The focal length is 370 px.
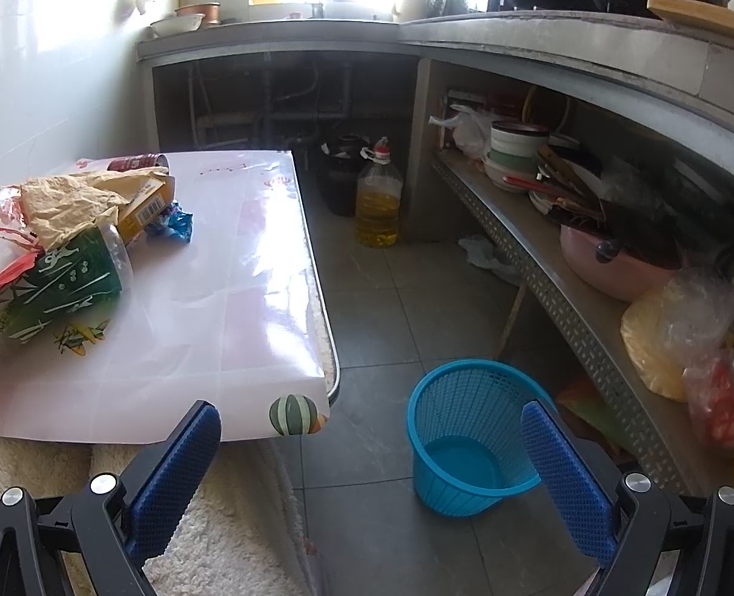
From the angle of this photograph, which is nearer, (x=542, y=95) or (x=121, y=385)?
(x=121, y=385)

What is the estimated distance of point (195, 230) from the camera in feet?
1.323

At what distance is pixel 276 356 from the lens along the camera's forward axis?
261mm

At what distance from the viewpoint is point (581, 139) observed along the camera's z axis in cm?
101.0

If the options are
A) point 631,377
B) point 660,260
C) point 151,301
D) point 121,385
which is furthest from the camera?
point 660,260

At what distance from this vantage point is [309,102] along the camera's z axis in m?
1.433

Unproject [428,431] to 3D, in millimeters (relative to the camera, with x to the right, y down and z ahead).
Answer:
(115, 252, 665)

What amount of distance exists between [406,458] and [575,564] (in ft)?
1.365

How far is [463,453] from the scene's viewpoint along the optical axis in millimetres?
689

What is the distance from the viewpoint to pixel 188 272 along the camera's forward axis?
33.8 cm

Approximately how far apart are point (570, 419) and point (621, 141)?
2.544ft

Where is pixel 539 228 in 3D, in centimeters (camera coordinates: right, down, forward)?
(35.8, -14.6, 70.7)

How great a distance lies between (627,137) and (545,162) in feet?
1.449

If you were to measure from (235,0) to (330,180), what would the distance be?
108.4 cm

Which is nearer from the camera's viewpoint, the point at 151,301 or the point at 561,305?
the point at 151,301

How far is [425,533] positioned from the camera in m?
0.564

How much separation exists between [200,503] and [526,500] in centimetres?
64.5

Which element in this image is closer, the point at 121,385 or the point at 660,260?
the point at 121,385

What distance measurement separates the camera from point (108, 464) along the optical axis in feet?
0.621

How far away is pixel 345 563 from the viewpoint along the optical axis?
51.6 centimetres

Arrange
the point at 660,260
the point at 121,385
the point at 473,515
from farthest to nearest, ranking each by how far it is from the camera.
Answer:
the point at 473,515, the point at 660,260, the point at 121,385

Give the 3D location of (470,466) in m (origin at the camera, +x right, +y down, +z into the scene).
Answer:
(0.205, 0.335, 0.667)

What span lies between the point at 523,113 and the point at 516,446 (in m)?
0.990
